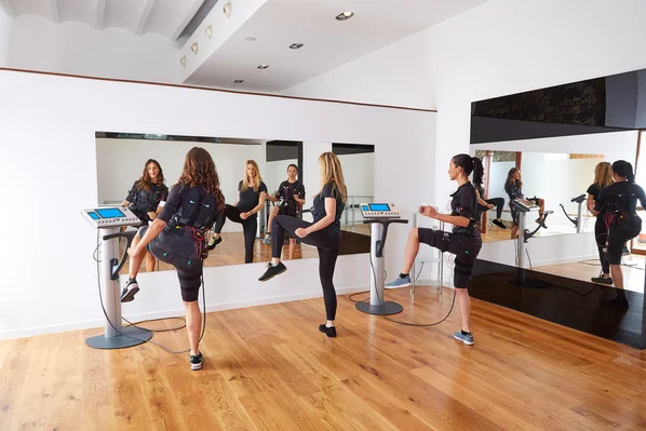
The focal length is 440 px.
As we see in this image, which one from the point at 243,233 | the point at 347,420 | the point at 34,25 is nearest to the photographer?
the point at 347,420

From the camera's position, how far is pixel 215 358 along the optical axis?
3.25 metres

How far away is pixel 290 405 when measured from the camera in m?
2.58

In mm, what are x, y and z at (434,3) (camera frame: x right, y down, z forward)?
(1183, -2240, 4693)

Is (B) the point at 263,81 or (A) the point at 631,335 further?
(B) the point at 263,81

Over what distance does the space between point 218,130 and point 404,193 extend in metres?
2.36

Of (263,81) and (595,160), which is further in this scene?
(263,81)

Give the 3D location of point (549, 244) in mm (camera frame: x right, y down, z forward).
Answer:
(2161, 278, 4239)

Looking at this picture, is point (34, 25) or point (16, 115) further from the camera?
point (34, 25)

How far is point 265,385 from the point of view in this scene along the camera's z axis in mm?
2829

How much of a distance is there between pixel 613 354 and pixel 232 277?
3.31 m

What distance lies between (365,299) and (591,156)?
8.33 feet

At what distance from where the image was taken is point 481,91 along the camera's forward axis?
15.8ft

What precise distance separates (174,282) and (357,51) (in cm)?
416

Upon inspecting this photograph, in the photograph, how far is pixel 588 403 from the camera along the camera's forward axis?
2.62 meters

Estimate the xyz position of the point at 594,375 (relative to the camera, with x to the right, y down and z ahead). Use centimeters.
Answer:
(184, 108, 300)

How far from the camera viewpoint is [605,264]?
3735 millimetres

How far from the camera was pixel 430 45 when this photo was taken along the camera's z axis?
5.45 metres

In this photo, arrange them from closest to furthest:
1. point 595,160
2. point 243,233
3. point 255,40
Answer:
1. point 595,160
2. point 243,233
3. point 255,40

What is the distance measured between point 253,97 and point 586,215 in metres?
3.24

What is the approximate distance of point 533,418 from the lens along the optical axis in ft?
8.05

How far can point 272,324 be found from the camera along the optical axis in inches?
157

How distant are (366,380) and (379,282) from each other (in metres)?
1.61
